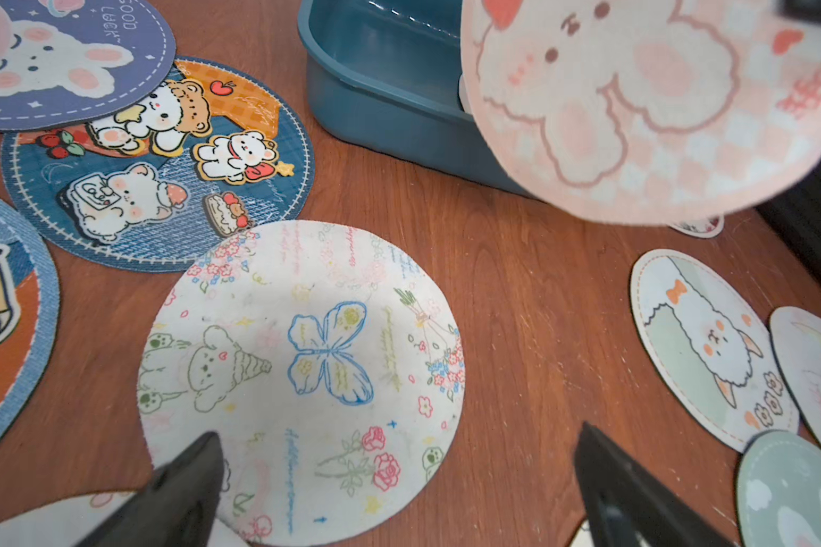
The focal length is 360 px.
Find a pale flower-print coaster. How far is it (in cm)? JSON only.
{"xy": [306, 353], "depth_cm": 20.7}
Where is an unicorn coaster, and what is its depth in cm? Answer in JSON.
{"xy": [706, 342], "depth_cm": 32.1}
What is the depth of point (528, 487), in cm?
21.0
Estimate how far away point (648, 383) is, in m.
0.278
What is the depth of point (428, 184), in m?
0.306
